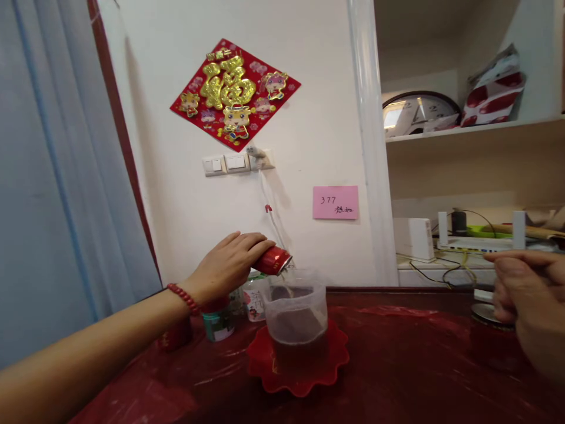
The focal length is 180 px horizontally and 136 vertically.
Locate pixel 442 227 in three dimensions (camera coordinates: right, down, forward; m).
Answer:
(0.572, 0.073, 0.611)

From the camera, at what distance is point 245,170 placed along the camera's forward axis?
64.1cm

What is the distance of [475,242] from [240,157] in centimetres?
93.4

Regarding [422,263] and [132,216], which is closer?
[422,263]

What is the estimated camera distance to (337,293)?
568mm

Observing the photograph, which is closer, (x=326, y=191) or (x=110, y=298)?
(x=326, y=191)

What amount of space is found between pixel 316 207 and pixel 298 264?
271mm

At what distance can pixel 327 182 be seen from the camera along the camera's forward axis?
570 millimetres

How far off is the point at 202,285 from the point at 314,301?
0.594 ft

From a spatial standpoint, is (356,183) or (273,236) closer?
(356,183)

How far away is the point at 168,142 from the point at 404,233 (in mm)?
939

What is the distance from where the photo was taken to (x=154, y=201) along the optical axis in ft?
2.55

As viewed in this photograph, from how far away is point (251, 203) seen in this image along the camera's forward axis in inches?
25.30

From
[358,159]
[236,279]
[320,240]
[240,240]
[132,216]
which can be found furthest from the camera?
[132,216]

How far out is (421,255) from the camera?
56.4cm

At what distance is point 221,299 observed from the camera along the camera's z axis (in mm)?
453

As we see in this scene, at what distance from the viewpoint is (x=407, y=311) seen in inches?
17.61

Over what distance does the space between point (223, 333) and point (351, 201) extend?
563 millimetres

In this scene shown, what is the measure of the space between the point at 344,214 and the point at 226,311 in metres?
0.47

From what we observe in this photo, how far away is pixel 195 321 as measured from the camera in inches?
19.78

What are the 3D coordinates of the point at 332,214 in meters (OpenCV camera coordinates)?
(0.161, 0.009, 0.578)

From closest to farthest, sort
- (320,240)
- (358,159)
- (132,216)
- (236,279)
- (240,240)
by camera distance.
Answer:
(236,279) → (240,240) → (358,159) → (320,240) → (132,216)

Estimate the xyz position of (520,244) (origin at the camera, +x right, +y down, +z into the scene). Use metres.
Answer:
(0.733, 0.132, 0.508)
